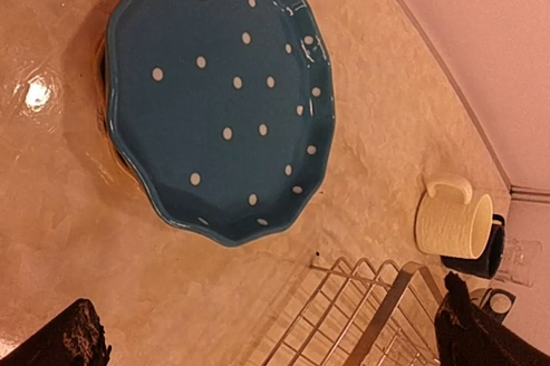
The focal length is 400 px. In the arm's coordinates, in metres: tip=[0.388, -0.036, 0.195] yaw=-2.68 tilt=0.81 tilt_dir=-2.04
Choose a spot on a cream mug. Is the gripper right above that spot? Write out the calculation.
Cream mug: pixel (453, 223)
Where the gripper would land: (81, 207)
Offset right in the picture ≈ 0.421 m
Offset up in the picture ≈ -0.085 m
Picture right, in the arm's axes = (cos(yaw), sin(yaw)) = (cos(-2.68), sin(-2.68)) = (-0.895, -0.445)
Picture up, in the arm's axes = (-sin(yaw), cos(yaw)) = (0.445, -0.895)
Move = offset right × picture right + offset up × picture up = 0.421 × (-0.895, -0.445) + (-0.085) × (0.445, -0.895) = (-0.415, -0.111) m
New position = tip + move = (0.388, -0.036) + (-0.415, -0.111) = (-0.027, -0.147) m
Length of the move = √((-0.415)² + (-0.111)²) = 0.430 m
Lined up (within 0.02 m)? 0.430 ≥ 0.02, so no
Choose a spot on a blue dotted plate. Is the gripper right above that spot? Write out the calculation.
Blue dotted plate: pixel (222, 115)
Where the gripper would land: (81, 207)
Offset right in the picture ≈ 0.079 m
Offset up in the picture ≈ 0.057 m
Picture right, in the arm's axes = (cos(yaw), sin(yaw)) = (cos(-2.68), sin(-2.68)) = (-0.895, -0.445)
Picture up, in the arm's axes = (-sin(yaw), cos(yaw)) = (0.445, -0.895)
Move = offset right × picture right + offset up × picture up = 0.079 × (-0.895, -0.445) + 0.057 × (0.445, -0.895) = (-0.045, -0.086) m
New position = tip + move = (0.388, -0.036) + (-0.045, -0.086) = (0.343, -0.122) m
Length of the move = √((-0.045)² + (-0.086)²) = 0.097 m
Lined up (within 0.02 m)? 0.097 ≥ 0.02, so no
